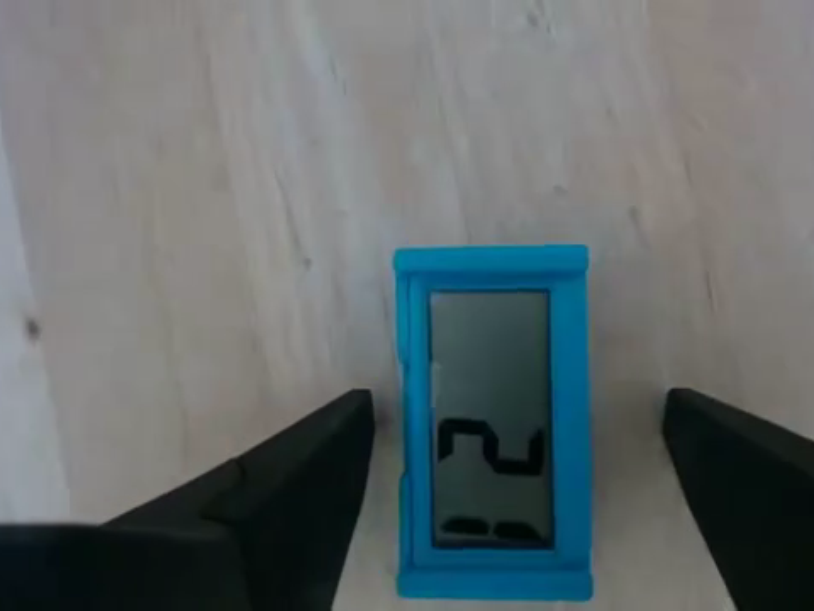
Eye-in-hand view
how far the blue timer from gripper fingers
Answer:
18 millimetres
